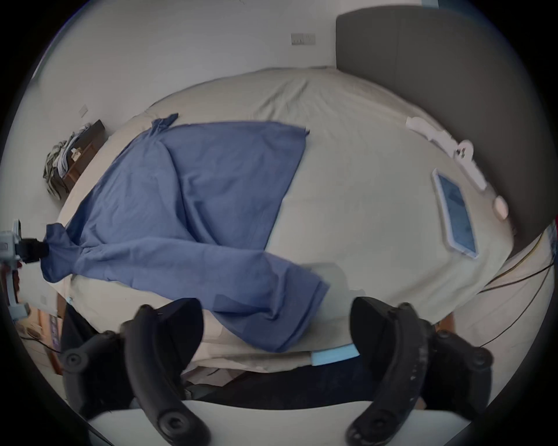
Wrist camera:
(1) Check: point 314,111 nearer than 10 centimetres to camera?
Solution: Nope.
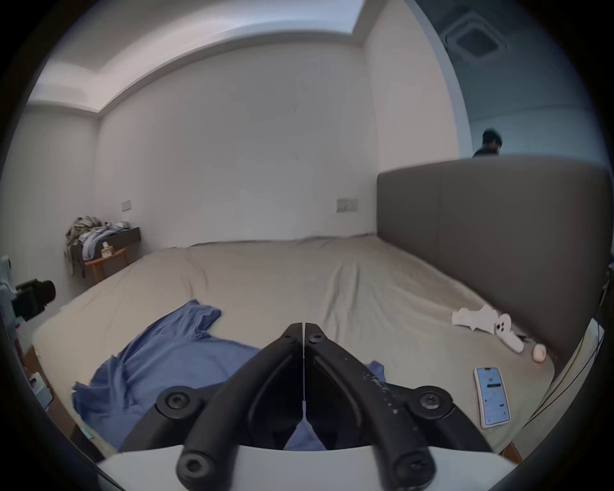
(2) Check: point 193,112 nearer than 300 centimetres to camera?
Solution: Yep.
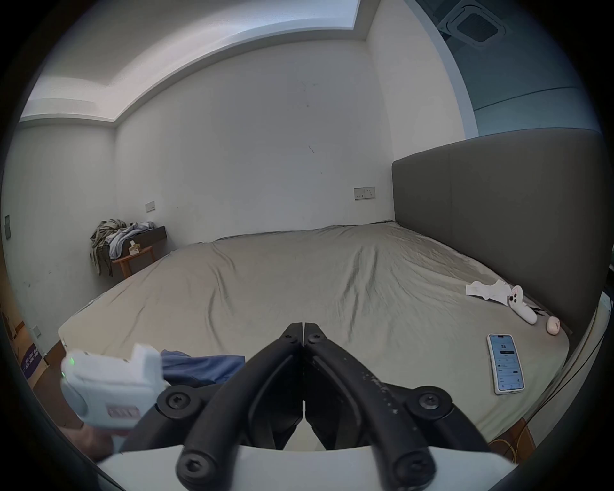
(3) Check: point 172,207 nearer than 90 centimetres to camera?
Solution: Nope.
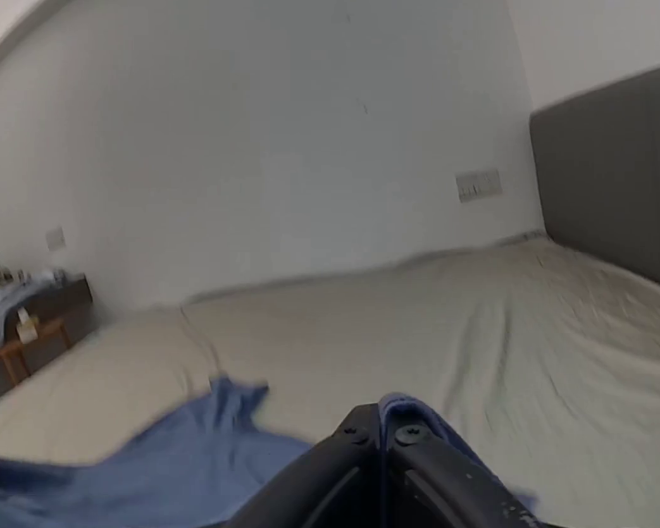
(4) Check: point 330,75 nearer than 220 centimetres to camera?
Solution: Yep.
